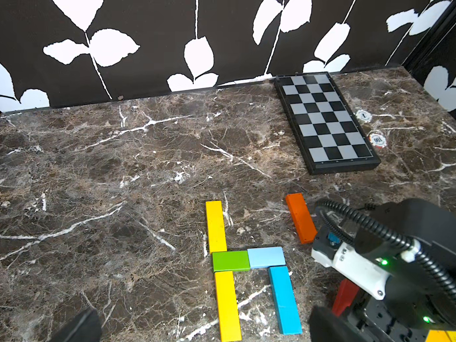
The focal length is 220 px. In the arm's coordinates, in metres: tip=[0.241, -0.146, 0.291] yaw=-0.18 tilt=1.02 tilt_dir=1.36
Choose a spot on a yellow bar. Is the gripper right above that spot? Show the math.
Yellow bar: pixel (225, 284)
Where the gripper would land: (194, 331)
Error right in the image ≈ 0.048 m
Error up in the image ≈ 0.059 m
Image right, in the arm's axes = (cos(yaw), sin(yaw)) = (cos(-0.18), sin(-0.18)) = (0.984, -0.179)
Image up, in the arm's axes = (-sin(yaw), cos(yaw)) = (0.179, 0.984)
Move = error right * image right + error up * image up = 0.048 * (0.984, -0.179) + 0.059 * (0.179, 0.984) = (0.058, 0.049) m
Goal = tip + move = (0.241, -0.146) + (0.058, 0.049) = (0.299, -0.097) m
Length of the move = sqrt(0.058^2 + 0.049^2) = 0.076 m
Lined up (within 0.02 m)? 0.076 >= 0.02, so no
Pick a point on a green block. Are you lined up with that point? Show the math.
Green block: pixel (227, 260)
Where the gripper would land: (194, 331)
Error right in the image ≈ 0.054 m
Error up in the image ≈ 0.095 m
Image right, in the arm's axes = (cos(yaw), sin(yaw)) = (cos(-0.18), sin(-0.18)) = (0.984, -0.179)
Image up, in the arm's axes = (-sin(yaw), cos(yaw)) = (0.179, 0.984)
Move = error right * image right + error up * image up = 0.054 * (0.984, -0.179) + 0.095 * (0.179, 0.984) = (0.070, 0.084) m
Goal = tip + move = (0.241, -0.146) + (0.070, 0.084) = (0.311, -0.062) m
Length of the move = sqrt(0.070^2 + 0.084^2) = 0.109 m
Lined up (within 0.02 m)? 0.109 >= 0.02, so no
